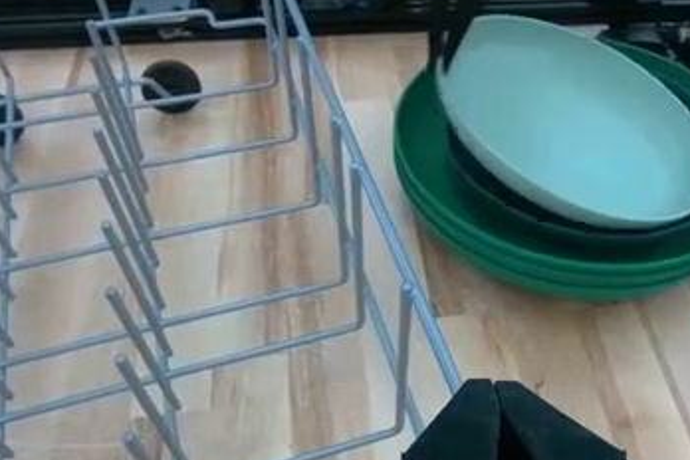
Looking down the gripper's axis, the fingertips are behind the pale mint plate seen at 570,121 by 35.9 centimeters.
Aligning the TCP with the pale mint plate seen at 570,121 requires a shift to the right.
